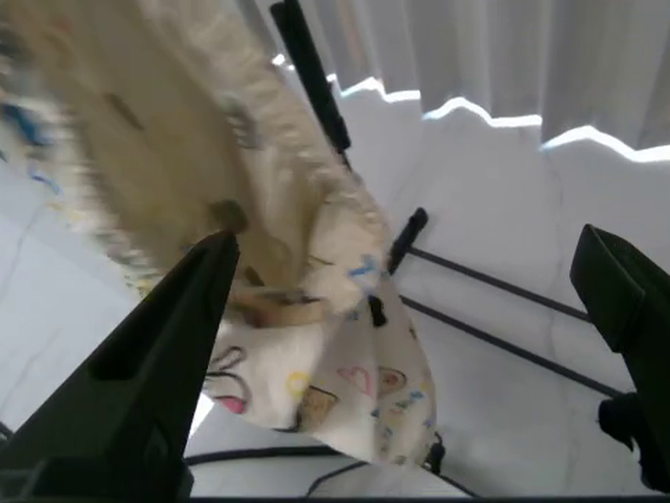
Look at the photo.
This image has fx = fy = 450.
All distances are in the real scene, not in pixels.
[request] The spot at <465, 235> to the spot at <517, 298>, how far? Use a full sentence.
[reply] The estimated distance from the spot at <517, 298> to the spot at <465, 235> is 0.23m.
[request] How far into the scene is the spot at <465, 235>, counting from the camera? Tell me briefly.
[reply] Measured from the camera, the spot at <465, 235> is 1.21m away.
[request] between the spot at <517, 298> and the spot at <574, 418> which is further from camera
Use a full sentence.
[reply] For the spot at <517, 298> versus the spot at <574, 418>, the deeper object is the spot at <517, 298>.
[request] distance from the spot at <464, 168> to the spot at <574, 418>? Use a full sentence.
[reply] As the crow flies, the spot at <464, 168> to the spot at <574, 418> is 0.75m.
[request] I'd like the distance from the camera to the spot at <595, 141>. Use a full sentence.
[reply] The range from the camera to the spot at <595, 141> is 1.18m.
